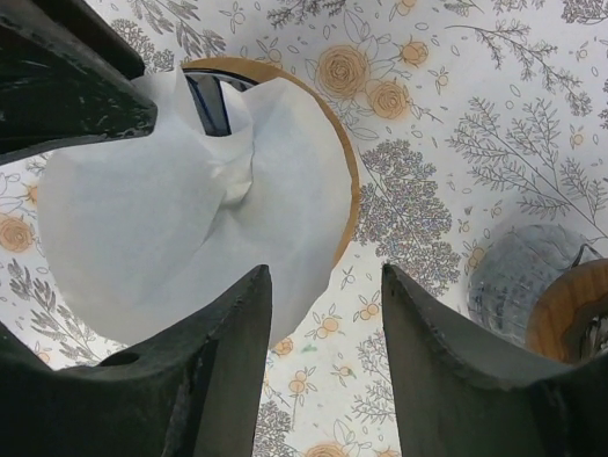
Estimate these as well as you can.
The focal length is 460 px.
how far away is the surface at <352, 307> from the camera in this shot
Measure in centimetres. 37.0
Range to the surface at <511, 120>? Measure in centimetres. 34.0
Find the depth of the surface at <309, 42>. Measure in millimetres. 333
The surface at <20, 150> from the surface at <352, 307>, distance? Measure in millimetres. 284
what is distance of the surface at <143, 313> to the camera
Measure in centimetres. 16.7
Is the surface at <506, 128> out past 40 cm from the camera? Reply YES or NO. NO
